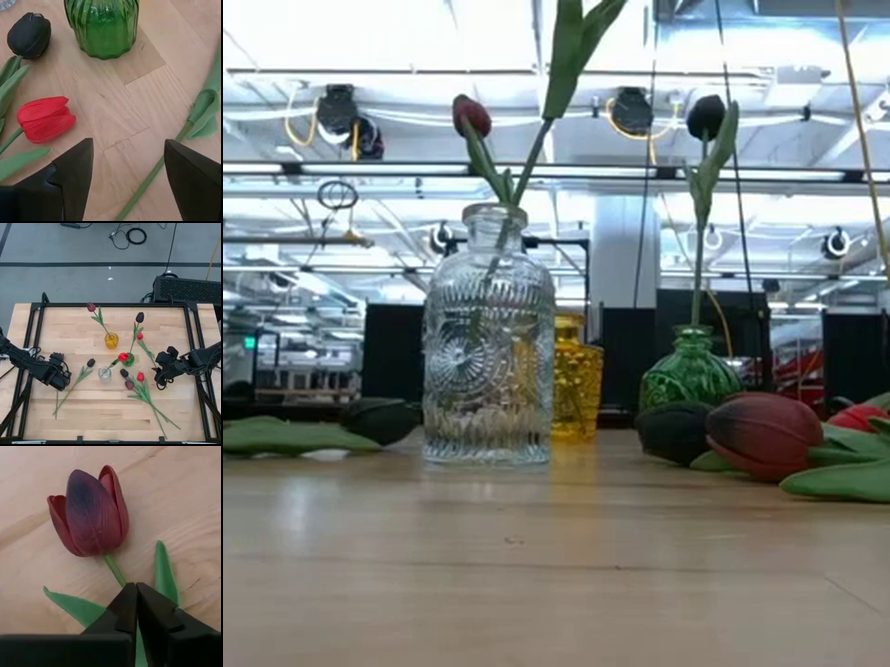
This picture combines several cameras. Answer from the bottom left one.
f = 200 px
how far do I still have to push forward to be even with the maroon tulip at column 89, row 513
0.8 centimetres
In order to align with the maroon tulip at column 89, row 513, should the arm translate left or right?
left
